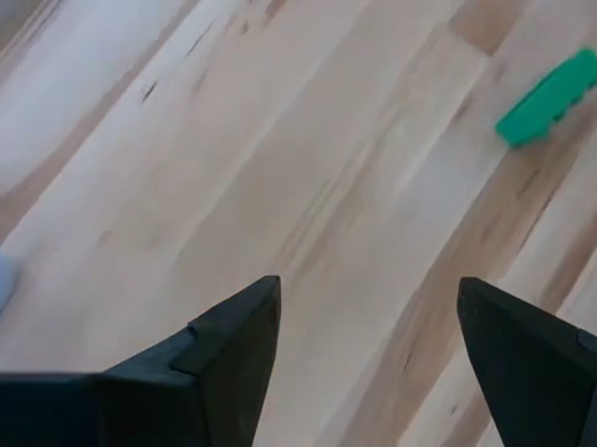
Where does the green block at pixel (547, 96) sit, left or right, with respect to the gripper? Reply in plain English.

Compared with the jaws, the green block at pixel (547, 96) is off to the right.

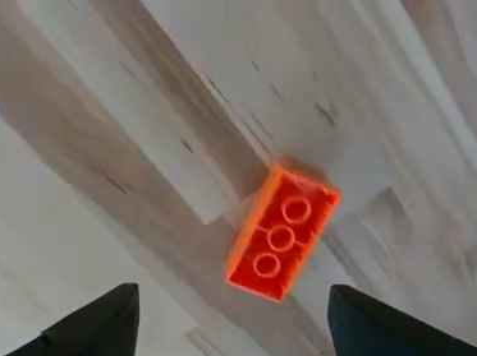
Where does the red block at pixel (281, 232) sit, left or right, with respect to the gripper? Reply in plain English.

Compared with the jaws, the red block at pixel (281, 232) is off to the right.

